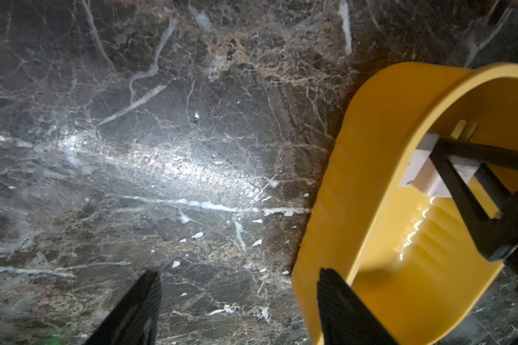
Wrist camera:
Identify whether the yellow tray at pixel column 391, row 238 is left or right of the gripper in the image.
right
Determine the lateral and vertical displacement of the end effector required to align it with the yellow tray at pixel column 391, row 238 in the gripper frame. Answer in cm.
right: 16.0, down: 12.1
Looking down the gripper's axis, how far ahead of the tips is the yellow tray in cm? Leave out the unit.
13.1
